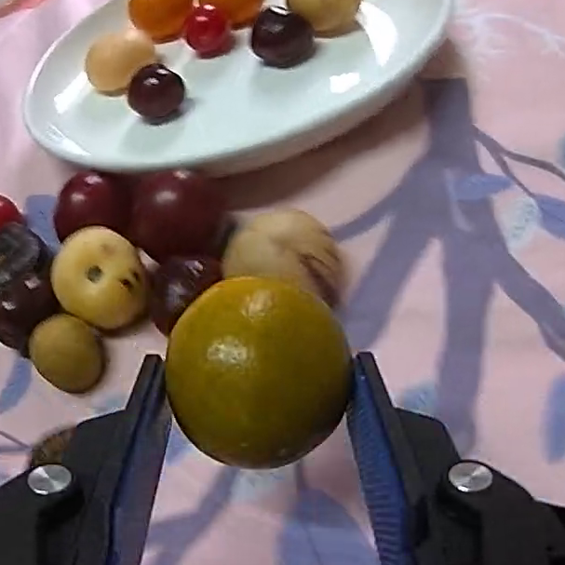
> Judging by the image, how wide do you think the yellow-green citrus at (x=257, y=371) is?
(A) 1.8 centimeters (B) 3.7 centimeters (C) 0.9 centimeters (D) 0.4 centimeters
(B) 3.7 centimeters
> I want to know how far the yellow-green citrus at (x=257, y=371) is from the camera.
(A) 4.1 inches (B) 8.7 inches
(A) 4.1 inches
